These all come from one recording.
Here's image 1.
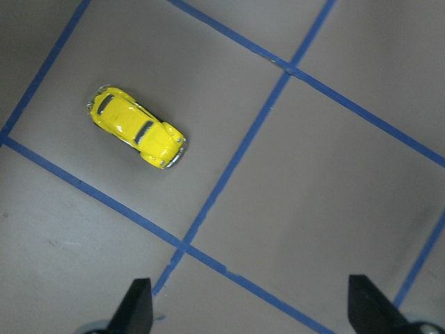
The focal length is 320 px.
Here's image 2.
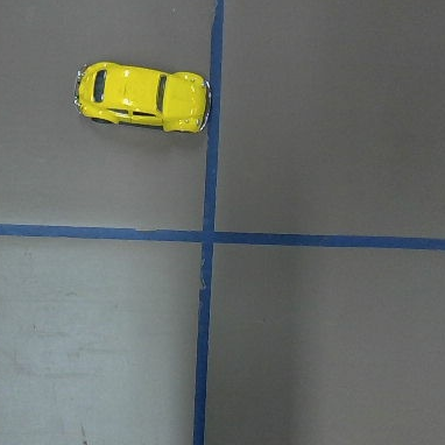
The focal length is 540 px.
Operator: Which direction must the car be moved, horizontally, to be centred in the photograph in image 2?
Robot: right
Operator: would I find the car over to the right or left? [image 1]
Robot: left
